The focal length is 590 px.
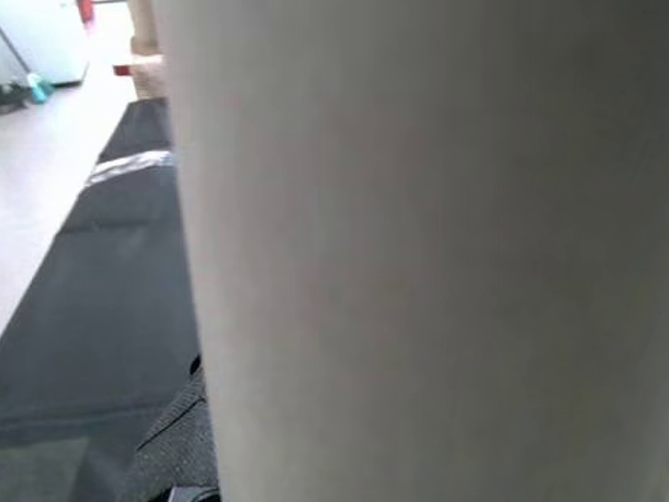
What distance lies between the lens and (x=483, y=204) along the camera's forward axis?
1.66 inches

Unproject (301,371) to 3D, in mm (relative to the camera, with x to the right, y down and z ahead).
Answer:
(-3, 10, 51)

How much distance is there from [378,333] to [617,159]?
0.021m

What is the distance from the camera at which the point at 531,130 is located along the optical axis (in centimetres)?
4.0

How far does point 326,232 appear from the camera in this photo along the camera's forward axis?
45 millimetres

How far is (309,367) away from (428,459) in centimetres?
1.3

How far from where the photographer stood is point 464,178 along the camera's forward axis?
4.1cm

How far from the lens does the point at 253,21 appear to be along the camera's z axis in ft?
0.139

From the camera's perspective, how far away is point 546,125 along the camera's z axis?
4.0cm

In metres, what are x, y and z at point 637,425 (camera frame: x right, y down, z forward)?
(0.026, 0.015, 0.051)

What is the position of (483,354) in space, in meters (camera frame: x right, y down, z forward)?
(0.012, 0.008, 0.046)

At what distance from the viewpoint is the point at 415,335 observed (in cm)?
4.6

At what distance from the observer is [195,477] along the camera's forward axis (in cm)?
6.4

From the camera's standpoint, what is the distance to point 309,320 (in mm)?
49

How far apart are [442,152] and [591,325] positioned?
0.059ft
